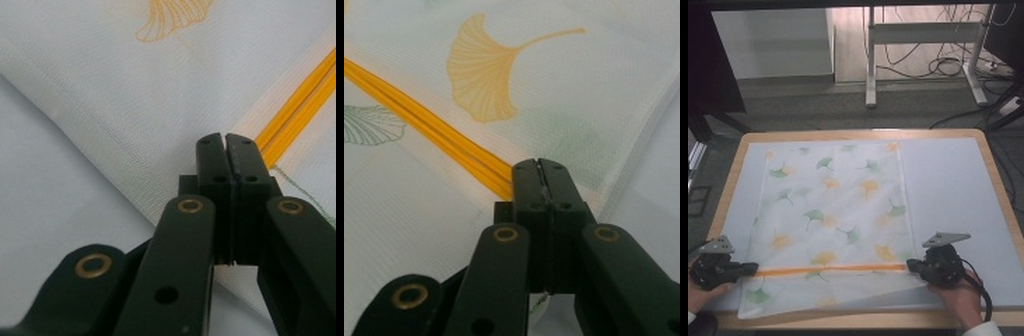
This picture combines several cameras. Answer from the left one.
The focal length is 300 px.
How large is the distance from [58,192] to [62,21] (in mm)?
72

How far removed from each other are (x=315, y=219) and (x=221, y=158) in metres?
0.032

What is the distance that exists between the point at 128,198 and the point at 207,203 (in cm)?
4.3

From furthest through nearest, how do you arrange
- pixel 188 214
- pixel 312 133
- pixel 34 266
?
1. pixel 312 133
2. pixel 34 266
3. pixel 188 214

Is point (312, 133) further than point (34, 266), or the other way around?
point (312, 133)

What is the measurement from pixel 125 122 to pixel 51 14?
58 millimetres

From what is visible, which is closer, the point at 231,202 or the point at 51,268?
the point at 231,202

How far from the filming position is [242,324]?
0.320 ft

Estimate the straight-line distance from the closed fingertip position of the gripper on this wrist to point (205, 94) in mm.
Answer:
31

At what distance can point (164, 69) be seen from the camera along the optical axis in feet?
0.416

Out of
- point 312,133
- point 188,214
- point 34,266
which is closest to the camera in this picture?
point 188,214

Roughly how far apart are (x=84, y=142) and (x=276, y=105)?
7.8 centimetres

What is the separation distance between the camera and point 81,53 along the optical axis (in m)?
0.126

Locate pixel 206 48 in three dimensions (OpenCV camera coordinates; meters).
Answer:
(0.017, -0.052, 0.132)

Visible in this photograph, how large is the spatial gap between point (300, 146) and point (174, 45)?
0.224 feet

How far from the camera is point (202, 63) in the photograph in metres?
0.129

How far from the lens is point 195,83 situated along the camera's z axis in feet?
0.412

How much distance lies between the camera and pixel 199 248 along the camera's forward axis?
0.195 feet

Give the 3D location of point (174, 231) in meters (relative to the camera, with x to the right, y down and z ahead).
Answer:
(0.001, 0.013, 0.064)

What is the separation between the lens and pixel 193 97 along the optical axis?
123mm

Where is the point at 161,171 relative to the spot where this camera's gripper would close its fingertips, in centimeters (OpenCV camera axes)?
(-1.9, 0.6, 0.5)

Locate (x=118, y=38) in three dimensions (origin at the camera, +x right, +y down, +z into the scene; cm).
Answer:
(-2.0, -5.4, 13.0)

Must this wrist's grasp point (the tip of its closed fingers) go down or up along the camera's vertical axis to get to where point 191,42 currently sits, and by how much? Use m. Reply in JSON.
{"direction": "up", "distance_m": 0.050}

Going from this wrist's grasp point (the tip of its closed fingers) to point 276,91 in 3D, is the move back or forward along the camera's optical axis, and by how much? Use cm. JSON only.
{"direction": "forward", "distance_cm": 2.1}

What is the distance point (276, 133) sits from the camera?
12.0 cm

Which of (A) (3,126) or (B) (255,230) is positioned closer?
(B) (255,230)

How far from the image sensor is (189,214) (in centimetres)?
7.0
